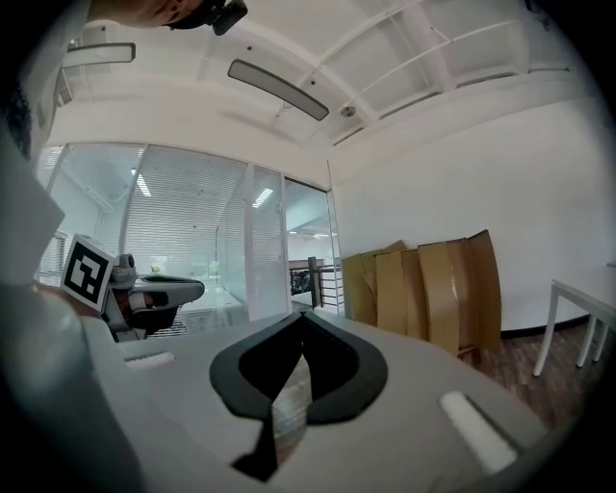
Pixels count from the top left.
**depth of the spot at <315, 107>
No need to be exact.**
About 1.2 meters

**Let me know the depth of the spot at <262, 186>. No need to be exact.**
About 1.5 meters

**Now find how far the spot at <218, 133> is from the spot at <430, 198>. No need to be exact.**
About 2.5 meters

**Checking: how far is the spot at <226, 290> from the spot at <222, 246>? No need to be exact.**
About 0.4 meters

